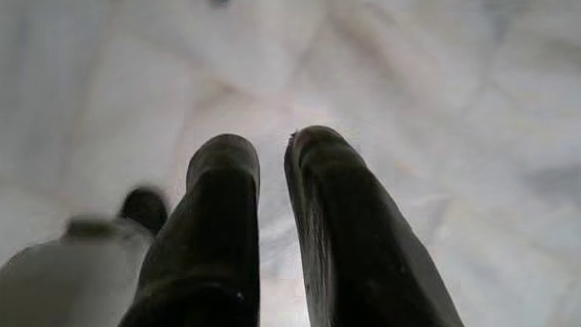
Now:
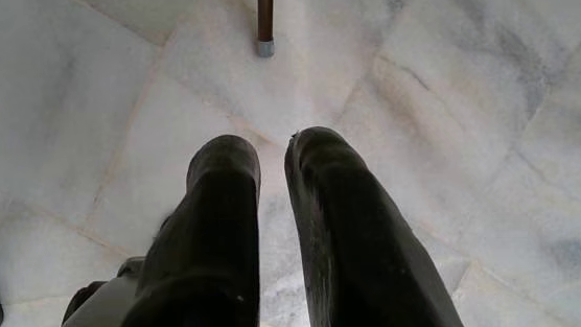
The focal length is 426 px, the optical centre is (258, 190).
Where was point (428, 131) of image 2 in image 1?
[397, 67]
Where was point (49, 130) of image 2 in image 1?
[10, 94]
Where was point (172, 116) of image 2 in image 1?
[134, 71]
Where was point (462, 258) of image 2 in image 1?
[441, 195]
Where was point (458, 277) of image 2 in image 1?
[438, 214]
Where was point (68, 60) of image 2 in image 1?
[22, 21]
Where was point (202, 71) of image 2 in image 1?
[160, 23]
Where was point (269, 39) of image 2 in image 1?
out of view
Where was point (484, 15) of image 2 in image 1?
out of view
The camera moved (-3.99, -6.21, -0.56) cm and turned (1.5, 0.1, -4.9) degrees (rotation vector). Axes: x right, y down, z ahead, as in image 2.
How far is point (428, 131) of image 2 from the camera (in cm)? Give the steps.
Match in image 1: (397, 67)
Lens distortion: small
Without the rotation = (397, 67) rotated by (-1.5, -0.1, 4.9) degrees = (405, 91)
Parallax in y = 91 - 131 = -40 px
Pixels from centre = 91 - 190 = -99 px
Depth = (focal length · move down - pixels from centre · move ahead) / parallax = (426 · (-6.21) - (-99) · (-0.56)) / (-40) = (-2645.46 - 55.44) / (-40) = -2700.9 / (-40) = 67.5 cm
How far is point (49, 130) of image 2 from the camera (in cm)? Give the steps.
Match in image 1: (10, 94)
Lens distortion: small
Without the rotation = (10, 94) rotated by (-1.5, -0.1, 4.9) degrees = (19, 85)
Parallax in y = 85 - 130 = -45 px
Pixels from centre = 85 - 190 = -105 px
Depth = (focal length · move down - pixels from centre · move ahead) / parallax = (426 · (-6.21) - (-105) · (-0.56)) / (-45) = (-2645.46 - 58.8) / (-45) = -2704.26 / (-45) = 60.1 cm
